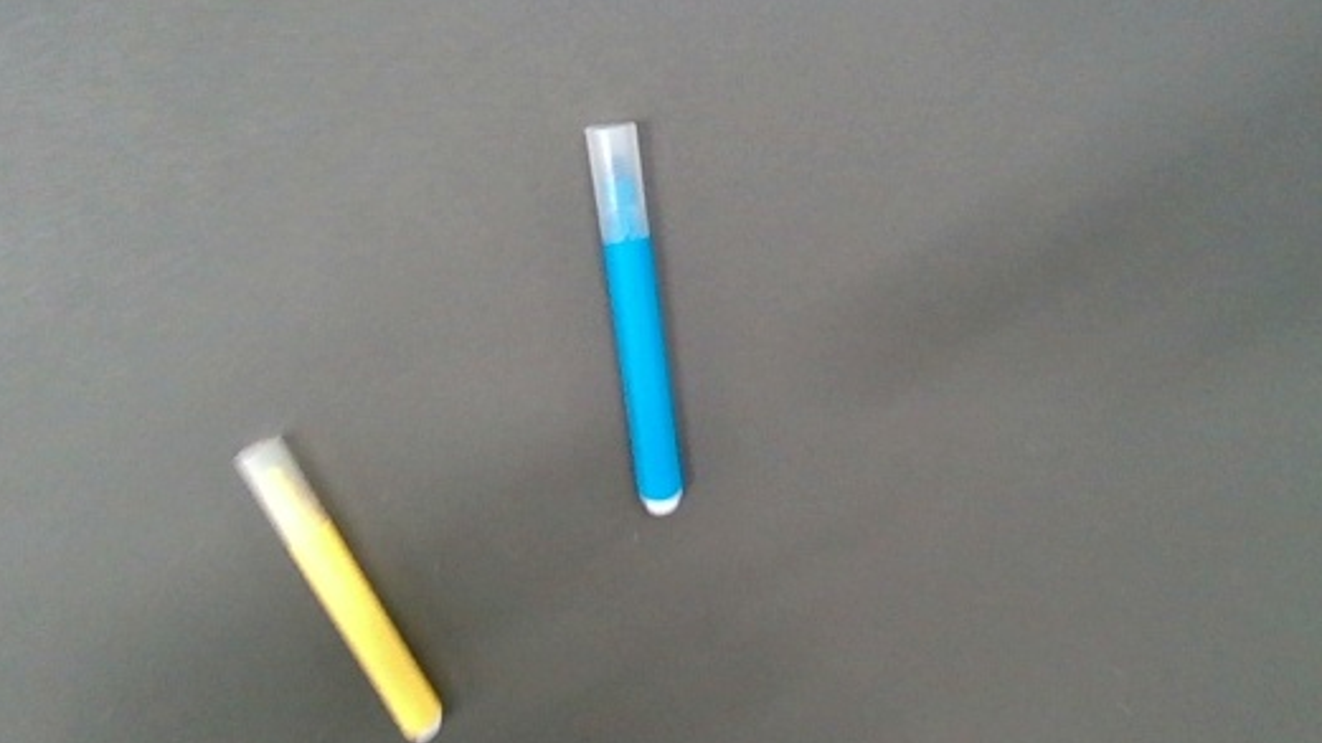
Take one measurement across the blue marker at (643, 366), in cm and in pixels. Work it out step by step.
Physical size ≈ 13.5 cm
Edge pixels: (610, 124), (664, 514)
Apparent size = √((664 - 610)² + (514 - 124)²) = 394 px
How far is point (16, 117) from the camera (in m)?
0.292
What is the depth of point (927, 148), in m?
0.319
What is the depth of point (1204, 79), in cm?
31.7
